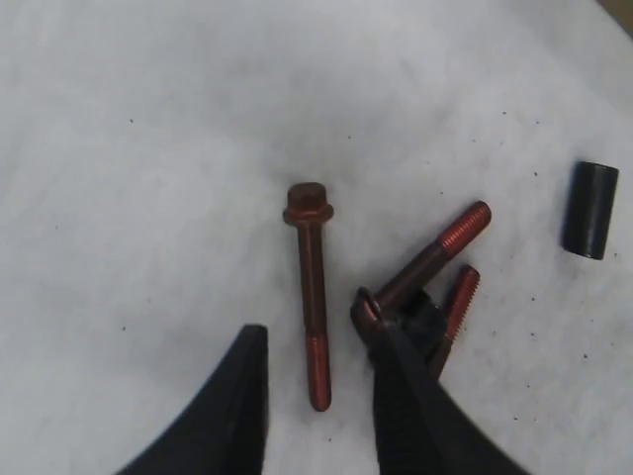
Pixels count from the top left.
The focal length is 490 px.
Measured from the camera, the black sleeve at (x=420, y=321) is 8in away.
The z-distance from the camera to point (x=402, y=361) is 4in.
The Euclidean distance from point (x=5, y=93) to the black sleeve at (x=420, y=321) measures 7in.
